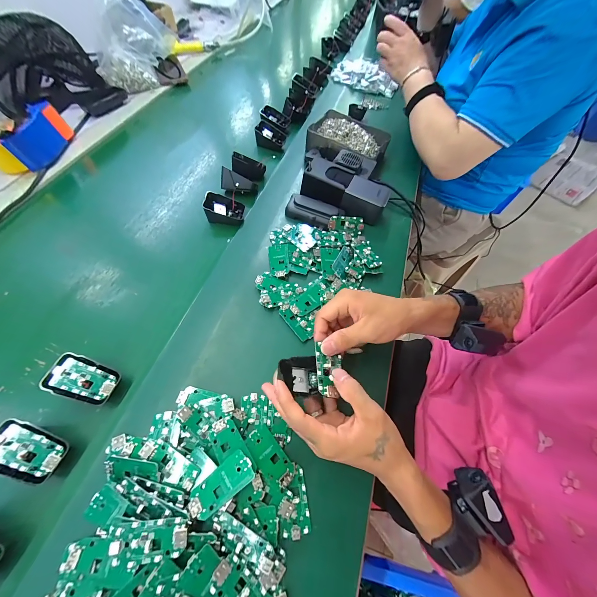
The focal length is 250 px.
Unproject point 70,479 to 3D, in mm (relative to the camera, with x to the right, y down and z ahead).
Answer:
(-252, 200, 280)

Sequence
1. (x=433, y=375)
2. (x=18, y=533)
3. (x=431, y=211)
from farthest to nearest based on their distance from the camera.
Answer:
(x=431, y=211)
(x=433, y=375)
(x=18, y=533)

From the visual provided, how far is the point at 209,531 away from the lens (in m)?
0.240

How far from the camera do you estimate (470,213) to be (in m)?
0.661

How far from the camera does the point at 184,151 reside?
1.843 feet

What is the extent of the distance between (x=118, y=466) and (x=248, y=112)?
2.561ft

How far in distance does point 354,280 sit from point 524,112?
0.411 meters

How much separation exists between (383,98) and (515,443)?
0.869 meters

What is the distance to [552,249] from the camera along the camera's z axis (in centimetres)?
155.9

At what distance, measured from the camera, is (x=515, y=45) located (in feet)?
1.373

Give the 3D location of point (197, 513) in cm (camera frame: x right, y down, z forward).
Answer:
(-9.4, 20.1, 23.8)

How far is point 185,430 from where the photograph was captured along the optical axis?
0.281 meters

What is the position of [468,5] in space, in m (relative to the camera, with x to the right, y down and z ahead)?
(0.693, -1.195, 1.037)

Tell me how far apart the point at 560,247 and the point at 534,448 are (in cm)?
192.5

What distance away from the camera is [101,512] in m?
0.243

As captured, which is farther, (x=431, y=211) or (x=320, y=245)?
(x=431, y=211)

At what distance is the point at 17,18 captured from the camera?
52.3 centimetres

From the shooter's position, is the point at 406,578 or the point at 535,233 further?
the point at 535,233

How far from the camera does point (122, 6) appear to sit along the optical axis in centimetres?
58.2

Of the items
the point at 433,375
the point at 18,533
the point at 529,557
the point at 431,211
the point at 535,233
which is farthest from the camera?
the point at 535,233

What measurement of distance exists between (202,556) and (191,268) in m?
0.349

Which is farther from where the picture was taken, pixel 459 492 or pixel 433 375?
pixel 433 375

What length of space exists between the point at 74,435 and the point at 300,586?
0.973 feet
